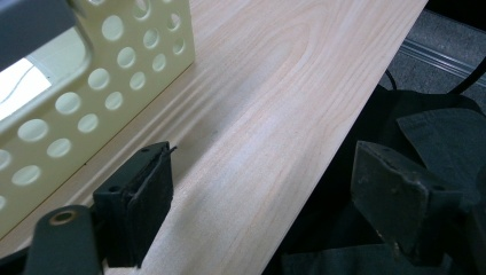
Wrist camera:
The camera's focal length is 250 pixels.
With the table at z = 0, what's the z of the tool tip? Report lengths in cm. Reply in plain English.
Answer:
I'd estimate 1.6 cm.
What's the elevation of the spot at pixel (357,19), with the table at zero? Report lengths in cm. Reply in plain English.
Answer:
Its height is 0.0 cm.
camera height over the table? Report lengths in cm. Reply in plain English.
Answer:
The camera is at 12.0 cm.
